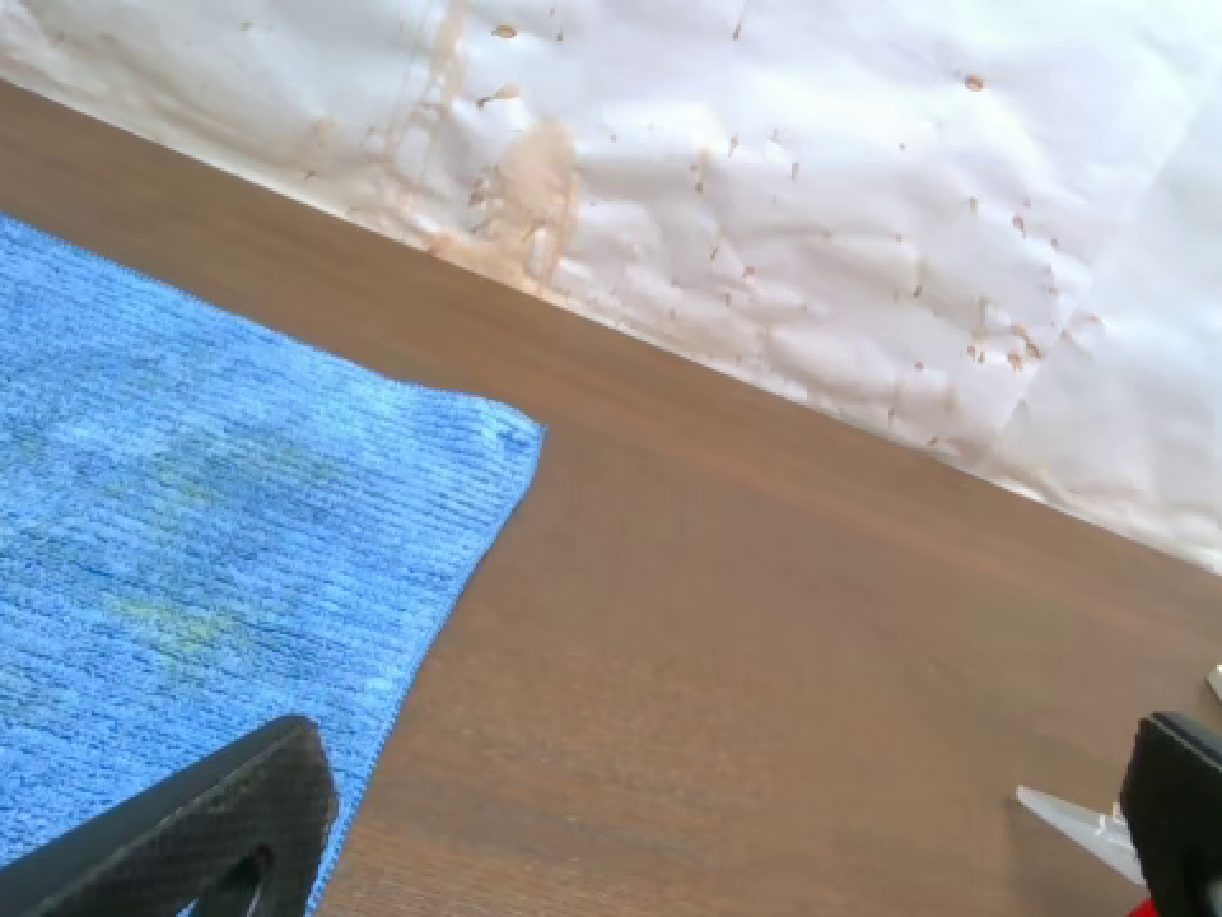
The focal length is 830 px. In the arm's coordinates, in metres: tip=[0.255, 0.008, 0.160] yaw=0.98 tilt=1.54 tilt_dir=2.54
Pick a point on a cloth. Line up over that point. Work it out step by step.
Cloth: at (141, 564)
Spot straight below the gripper: below the picture
Offset right in the picture ≈ -0.153 m
Offset up in the picture ≈ 0.149 m
Picture right, in the arm's axes = (cos(yaw), sin(yaw)) = (cos(0.98), sin(0.98)) = (0.557, 0.830)
Picture up, in the arm's axes = (-sin(yaw), cos(yaw)) = (-0.830, 0.557)
Move = offset right · picture right + offset up · picture up = -0.153 · (0.557, 0.830) + 0.149 · (-0.830, 0.557) = (-0.209, -0.044) m
Target = tip + move = (0.255, 0.008) + (-0.209, -0.044) = (0.046, -0.036) m
Distance to move = √((-0.209)² + (-0.044)²) = 0.214 m
Lined up already (within 0.02 m)? 0.214 ≥ 0.02, so no
